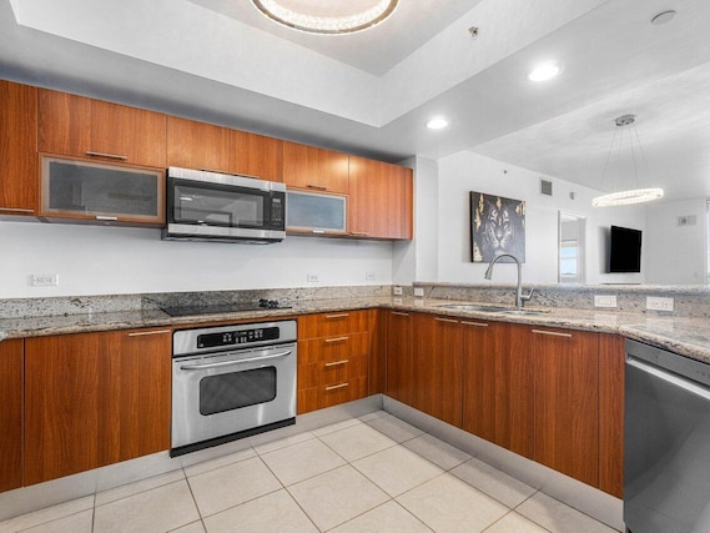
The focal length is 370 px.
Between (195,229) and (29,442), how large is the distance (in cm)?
132

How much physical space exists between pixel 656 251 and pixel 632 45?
741 centimetres

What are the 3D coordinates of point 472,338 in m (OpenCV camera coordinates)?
(0.72, 0.44, 2.20)

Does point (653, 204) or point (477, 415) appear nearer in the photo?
point (477, 415)

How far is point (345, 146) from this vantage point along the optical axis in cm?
340

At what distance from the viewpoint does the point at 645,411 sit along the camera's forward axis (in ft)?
4.45

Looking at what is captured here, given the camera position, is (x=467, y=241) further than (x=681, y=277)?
No

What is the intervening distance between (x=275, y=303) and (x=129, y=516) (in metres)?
1.44

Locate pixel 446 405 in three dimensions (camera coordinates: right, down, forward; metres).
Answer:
(0.60, 0.91, 2.38)

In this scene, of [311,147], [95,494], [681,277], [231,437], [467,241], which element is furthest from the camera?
[681,277]

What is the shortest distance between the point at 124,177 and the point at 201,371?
123 centimetres

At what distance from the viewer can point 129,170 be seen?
2.24 m

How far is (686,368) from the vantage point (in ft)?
3.92

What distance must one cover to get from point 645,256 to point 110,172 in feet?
30.0

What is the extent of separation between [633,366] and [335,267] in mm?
2424

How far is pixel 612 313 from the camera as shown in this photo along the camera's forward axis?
81.9 inches

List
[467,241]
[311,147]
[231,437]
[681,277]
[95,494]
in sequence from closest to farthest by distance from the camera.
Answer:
[95,494]
[231,437]
[311,147]
[467,241]
[681,277]

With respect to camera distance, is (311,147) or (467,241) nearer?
(311,147)

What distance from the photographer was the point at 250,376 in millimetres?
2374

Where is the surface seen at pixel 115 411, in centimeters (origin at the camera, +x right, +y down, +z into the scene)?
(-125, 76, 197)

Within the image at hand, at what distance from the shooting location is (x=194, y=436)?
7.13 feet

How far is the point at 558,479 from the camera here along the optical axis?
1783mm

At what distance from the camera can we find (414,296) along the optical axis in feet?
11.6
